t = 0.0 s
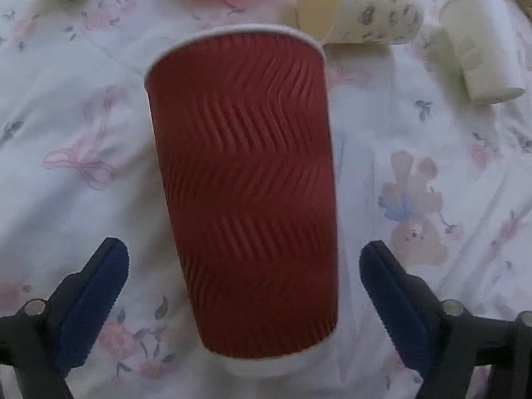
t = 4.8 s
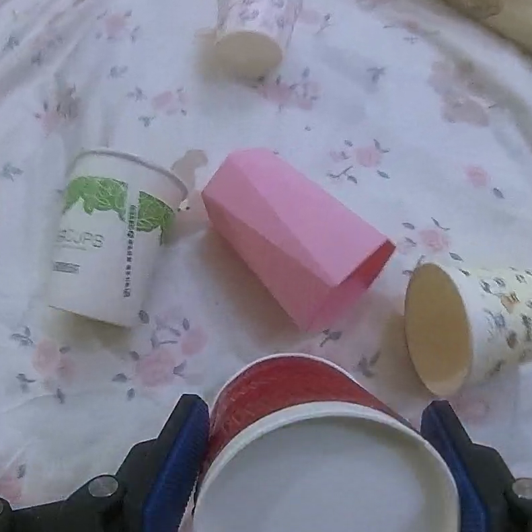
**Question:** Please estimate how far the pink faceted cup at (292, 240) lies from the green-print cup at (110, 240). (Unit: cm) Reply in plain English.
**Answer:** From the pink faceted cup at (292, 240) to the green-print cup at (110, 240) it is 8.8 cm.

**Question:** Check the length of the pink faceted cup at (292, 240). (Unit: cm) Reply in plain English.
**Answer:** The longest measurement of the pink faceted cup at (292, 240) is around 10.5 cm.

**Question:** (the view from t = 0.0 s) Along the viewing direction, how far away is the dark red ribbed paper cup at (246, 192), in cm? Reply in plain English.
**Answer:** The range from the camera to the dark red ribbed paper cup at (246, 192) is 10.2 cm.

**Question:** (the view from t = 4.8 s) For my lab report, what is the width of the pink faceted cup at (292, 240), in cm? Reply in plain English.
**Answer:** The real-world width of the pink faceted cup at (292, 240) is close to 5.5 cm.

